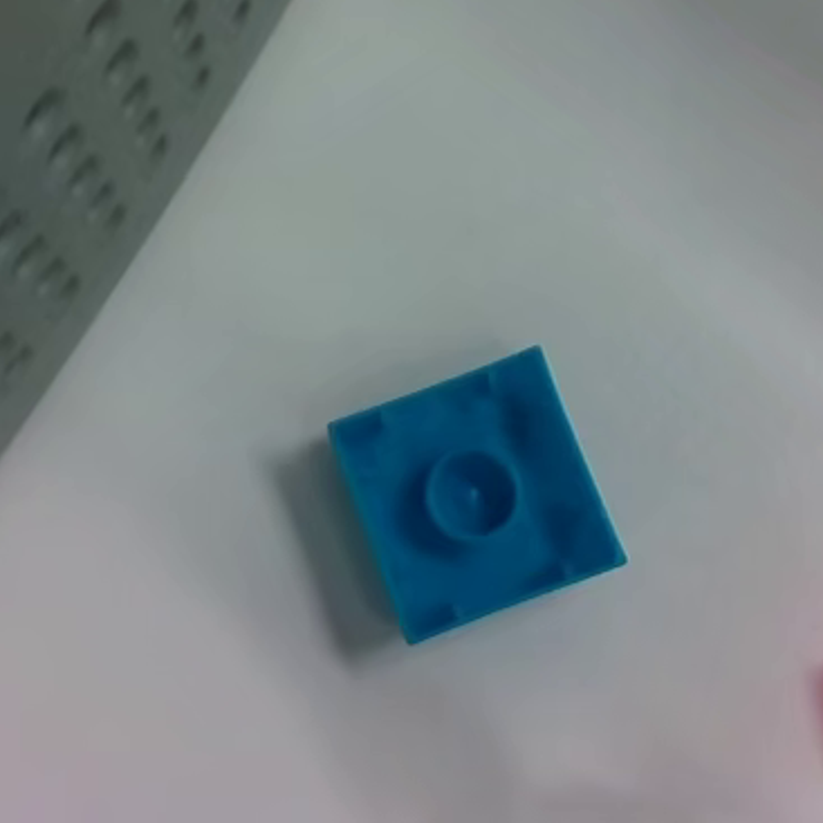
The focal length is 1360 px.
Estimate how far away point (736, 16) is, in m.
0.209
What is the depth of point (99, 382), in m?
0.199
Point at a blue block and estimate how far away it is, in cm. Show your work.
Position in the image: (476, 496)
Endpoints: (435, 385), (517, 602)
Span in the image = √((517 − 435)² + (602 − 385)²) = 232 px
True span ≈ 3.1 cm
Depth = focal length × true span ÷ span in the image = 1360 × 3.1 ÷ 232 = 18.2 cm
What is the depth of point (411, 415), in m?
0.191
